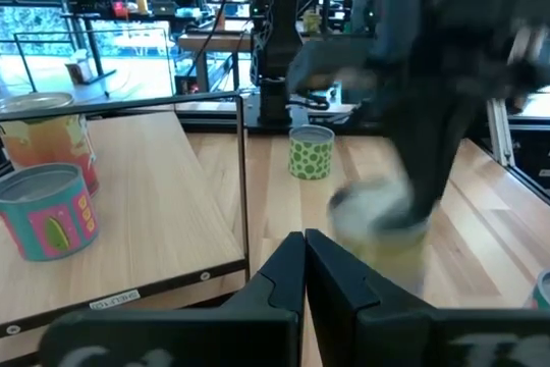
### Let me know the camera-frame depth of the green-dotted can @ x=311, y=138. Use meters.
About 0.46 meters.

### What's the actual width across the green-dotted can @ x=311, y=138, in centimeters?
About 6 centimeters.

